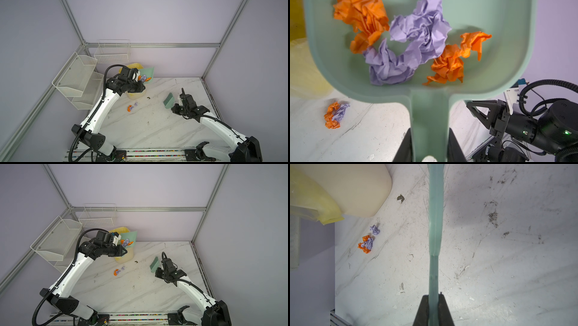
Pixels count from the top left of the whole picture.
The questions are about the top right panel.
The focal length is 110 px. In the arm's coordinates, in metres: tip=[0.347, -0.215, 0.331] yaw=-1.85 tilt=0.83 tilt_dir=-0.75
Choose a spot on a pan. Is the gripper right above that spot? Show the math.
Pan: at (489, 15)
Spot straight below the gripper: (429, 136)
Error right in the picture: about 0.035 m
Error up in the picture: about 0.091 m
Picture right, in the arm's axes = (cos(yaw), sin(yaw)) = (cos(-1.85), sin(-1.85)) = (-0.276, -0.961)
Picture up, in the arm's axes = (-sin(yaw), cos(yaw)) = (0.961, -0.276)
Move = error right * picture right + error up * picture up = 0.035 * (-0.276, -0.961) + 0.091 * (0.961, -0.276) = (0.078, -0.059) m
New position = tip + move = (0.347, -0.215) + (0.078, -0.059) = (0.425, -0.274) m
Distance to move = sqrt(0.078^2 + (-0.059)^2) = 0.098 m
Lined up (within 0.02 m)? 0.098 >= 0.02, so no
